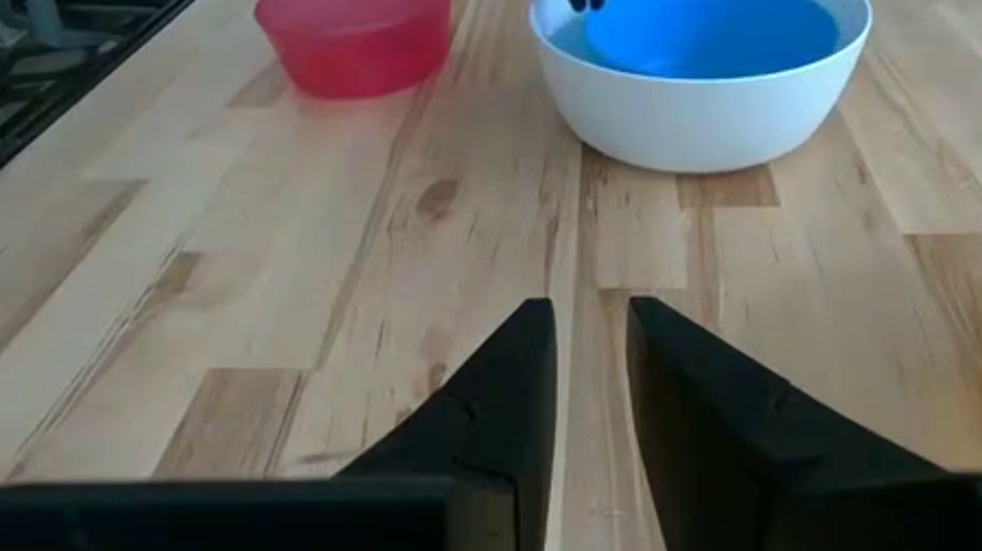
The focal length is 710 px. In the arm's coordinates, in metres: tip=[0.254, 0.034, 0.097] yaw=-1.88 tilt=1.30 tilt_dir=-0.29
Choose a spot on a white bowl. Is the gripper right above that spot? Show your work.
White bowl: pixel (685, 125)
Where the gripper would land: below the picture
Gap right in the picture ≈ 0.051 m
Gap up in the picture ≈ 0.188 m
Picture right, in the arm's axes = (cos(yaw), sin(yaw)) = (cos(-1.88), sin(-1.88)) = (-0.304, -0.953)
Picture up, in the arm's axes = (-sin(yaw), cos(yaw)) = (0.953, -0.304)
Move = gap right × picture right + gap up × picture up = 0.051 × (-0.304, -0.953) + 0.188 × (0.953, -0.304) = (0.164, -0.106) m
Target = tip + move = (0.254, 0.034) + (0.164, -0.106) = (0.418, -0.072) m
Distance to move = √(0.164² + (-0.106)²) = 0.195 m
Lined up (within 0.02 m)? 0.195 ≥ 0.02, so no
